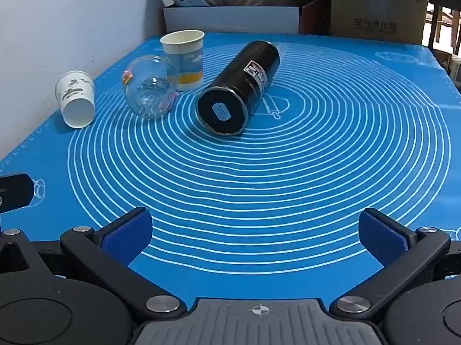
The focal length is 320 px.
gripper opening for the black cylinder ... 6.0 cm.
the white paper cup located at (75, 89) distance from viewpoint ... 41.2 cm.
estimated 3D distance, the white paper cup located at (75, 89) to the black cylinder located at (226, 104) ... 23.8 cm.
